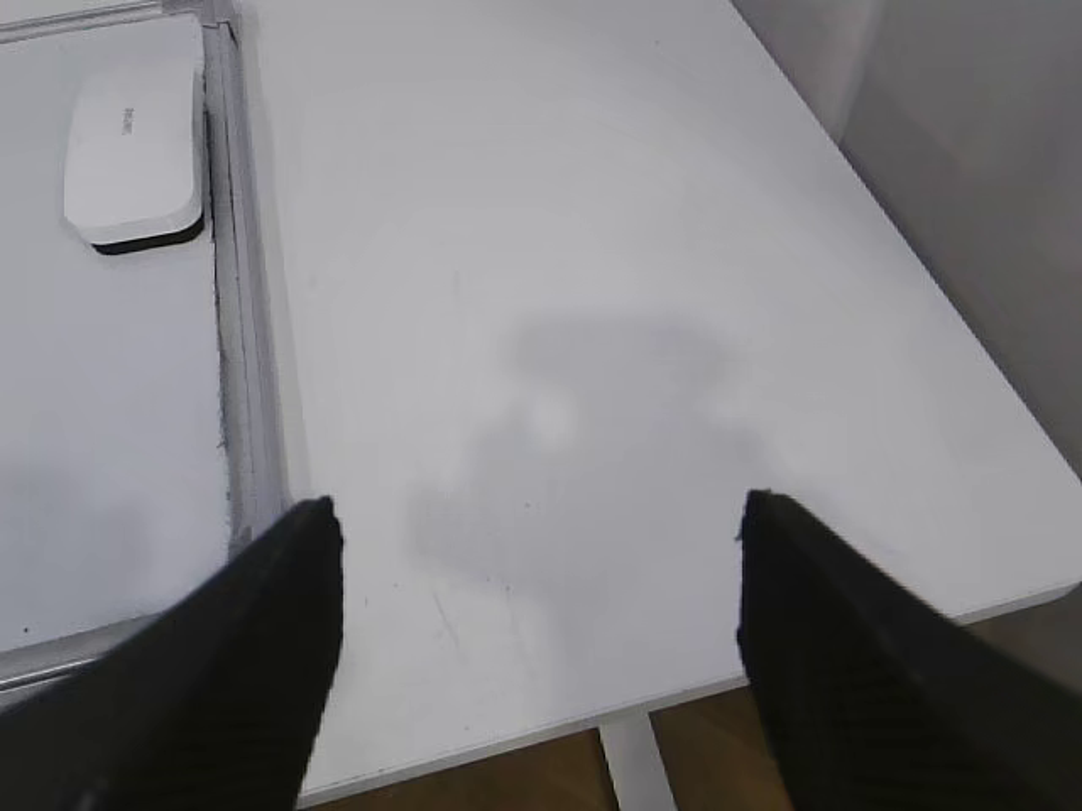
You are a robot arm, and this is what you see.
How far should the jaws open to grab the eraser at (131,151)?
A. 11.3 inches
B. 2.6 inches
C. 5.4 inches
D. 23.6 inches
B
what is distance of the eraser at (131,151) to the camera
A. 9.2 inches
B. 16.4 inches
B
